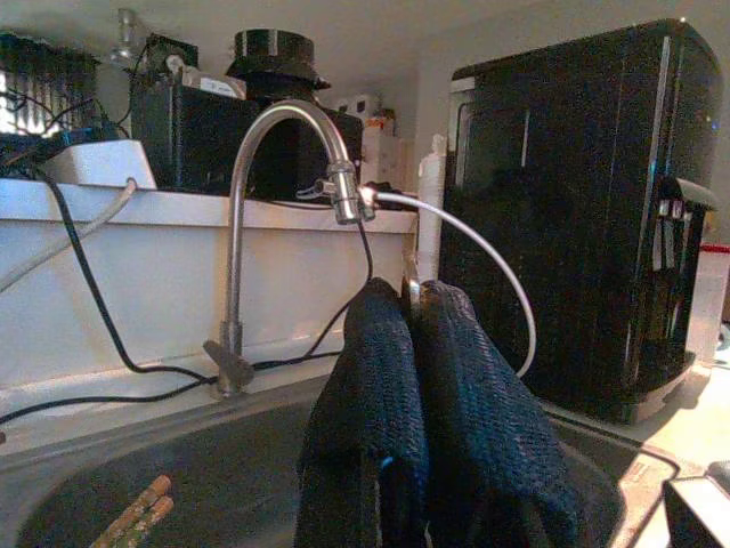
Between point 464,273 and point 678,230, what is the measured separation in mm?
267

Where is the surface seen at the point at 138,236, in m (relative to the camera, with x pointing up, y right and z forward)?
(0.041, -0.253, 0.501)

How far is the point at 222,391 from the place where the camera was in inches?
21.40

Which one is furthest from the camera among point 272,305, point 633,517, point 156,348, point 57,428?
point 272,305

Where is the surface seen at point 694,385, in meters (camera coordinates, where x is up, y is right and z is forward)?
(-0.165, 0.482, 0.681)

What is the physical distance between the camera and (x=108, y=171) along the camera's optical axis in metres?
0.438

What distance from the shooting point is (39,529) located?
0.344 metres

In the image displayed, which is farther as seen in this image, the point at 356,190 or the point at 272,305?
the point at 272,305

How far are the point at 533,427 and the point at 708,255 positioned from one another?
84.2 centimetres

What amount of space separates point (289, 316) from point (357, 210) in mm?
299

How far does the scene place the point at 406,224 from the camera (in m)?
0.801

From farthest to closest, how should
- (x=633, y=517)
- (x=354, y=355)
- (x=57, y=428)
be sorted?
1. (x=57, y=428)
2. (x=633, y=517)
3. (x=354, y=355)

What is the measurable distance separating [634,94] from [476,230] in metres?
0.245

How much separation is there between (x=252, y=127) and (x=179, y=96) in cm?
18.9

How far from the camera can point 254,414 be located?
1.736 feet

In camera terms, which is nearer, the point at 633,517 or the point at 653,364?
the point at 633,517

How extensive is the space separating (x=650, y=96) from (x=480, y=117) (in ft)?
0.695

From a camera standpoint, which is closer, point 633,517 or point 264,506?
point 633,517

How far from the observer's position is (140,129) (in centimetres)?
67.3

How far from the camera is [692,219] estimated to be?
0.601m

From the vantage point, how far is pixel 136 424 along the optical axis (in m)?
0.461

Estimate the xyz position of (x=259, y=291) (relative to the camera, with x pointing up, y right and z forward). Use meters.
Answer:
(-0.024, -0.150, 0.627)

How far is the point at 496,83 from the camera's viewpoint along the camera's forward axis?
61.3 centimetres
